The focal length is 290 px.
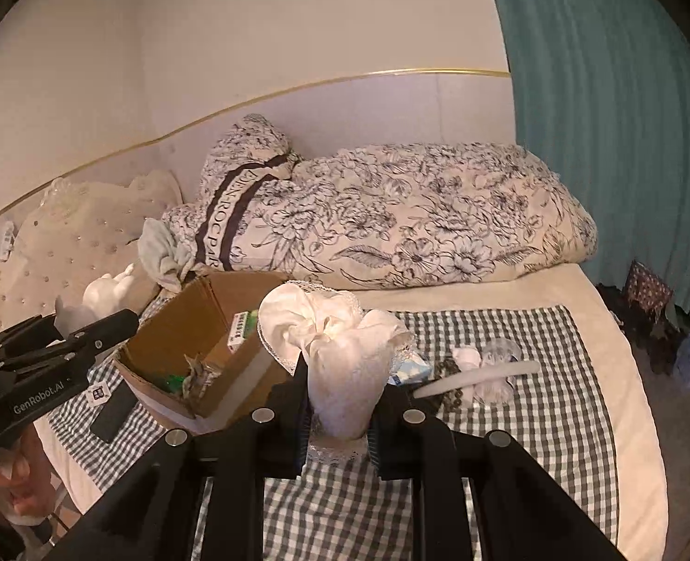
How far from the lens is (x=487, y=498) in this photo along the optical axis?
1.96 inches

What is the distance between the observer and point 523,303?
1.683ft

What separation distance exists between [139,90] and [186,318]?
6.176 ft

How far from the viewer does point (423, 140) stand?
111.6 centimetres

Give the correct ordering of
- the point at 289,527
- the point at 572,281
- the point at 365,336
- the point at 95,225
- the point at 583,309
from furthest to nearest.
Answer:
the point at 95,225 → the point at 572,281 → the point at 583,309 → the point at 289,527 → the point at 365,336

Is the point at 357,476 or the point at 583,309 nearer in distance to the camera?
the point at 357,476

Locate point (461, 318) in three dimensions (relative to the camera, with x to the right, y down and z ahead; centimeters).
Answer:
(21.9, 7.0, 50.5)

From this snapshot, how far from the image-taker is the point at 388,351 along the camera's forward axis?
0.329 ft

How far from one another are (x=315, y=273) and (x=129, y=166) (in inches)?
62.27

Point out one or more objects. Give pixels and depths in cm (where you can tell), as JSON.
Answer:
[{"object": "green-and-white packet", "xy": [241, 331]}, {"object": "white strip", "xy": [477, 377], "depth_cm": 33.3}, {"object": "blue tissue pack", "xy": [412, 370], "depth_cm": 41.9}, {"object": "box", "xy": [185, 329], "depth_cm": 48.2}]

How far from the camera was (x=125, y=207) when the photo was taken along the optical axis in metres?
1.233

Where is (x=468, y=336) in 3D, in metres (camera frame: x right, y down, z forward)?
(0.218, 0.097, 0.467)

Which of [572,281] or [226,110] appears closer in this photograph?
[572,281]

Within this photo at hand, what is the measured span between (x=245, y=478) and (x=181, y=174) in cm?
200.0

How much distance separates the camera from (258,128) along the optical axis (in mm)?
1011

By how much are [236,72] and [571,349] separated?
68.10 inches

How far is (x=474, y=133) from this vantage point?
102.6 cm

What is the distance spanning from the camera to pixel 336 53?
3.252 feet
